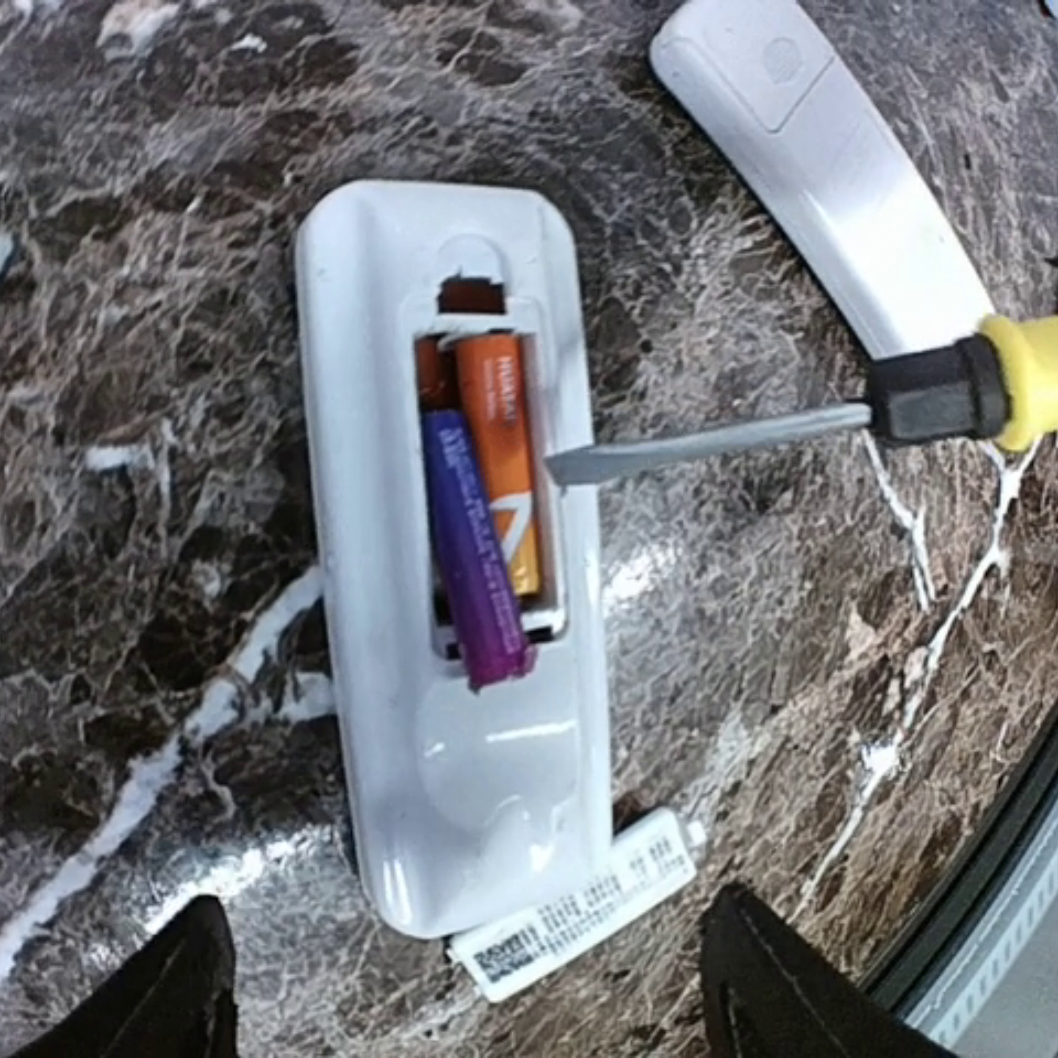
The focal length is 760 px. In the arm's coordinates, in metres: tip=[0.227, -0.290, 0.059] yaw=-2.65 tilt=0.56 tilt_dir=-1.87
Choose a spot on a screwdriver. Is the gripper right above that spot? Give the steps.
Screwdriver: pixel (1001, 380)
Where the gripper would land: (401, 854)
Gap right in the picture ≈ 0.063 m
Gap up in the picture ≈ 0.073 m
Picture right, in the arm's axes = (cos(yaw), sin(yaw)) = (cos(-2.65), sin(-2.65)) = (-0.882, -0.472)
Picture up, in the arm's axes = (-sin(yaw), cos(yaw)) = (0.472, -0.882)
Move = gap right × picture right + gap up × picture up = 0.063 × (-0.882, -0.472) + 0.073 × (0.472, -0.882) = (-0.021, -0.094) m
Target = tip + move = (0.227, -0.290) + (-0.021, -0.094) = (0.206, -0.384) m
Length of the move = √((-0.021)² + (-0.094)²) = 0.096 m
Lined up (within 0.02 m)? 0.096 ≥ 0.02, so no
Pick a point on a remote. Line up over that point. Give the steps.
Remote: pixel (362, 552)
Where the gripper would land: (401, 854)
Gap right in the picture ≈ -0.004 m
Gap up in the picture ≈ 0.051 m
Picture right, in the arm's axes = (cos(yaw), sin(yaw)) = (cos(-2.65), sin(-2.65)) = (-0.882, -0.472)
Picture up, in the arm's axes = (-sin(yaw), cos(yaw)) = (0.472, -0.882)
Move = gap right × picture right + gap up × picture up = -0.004 × (-0.882, -0.472) + 0.051 × (0.472, -0.882) = (0.028, -0.043) m
Target = tip + move = (0.227, -0.290) + (0.028, -0.043) = (0.255, -0.333) m
Length of the move = √(0.028² + (-0.043)²) = 0.051 m
Lined up already (within 0.02 m)? 0.051 ≥ 0.02, so no
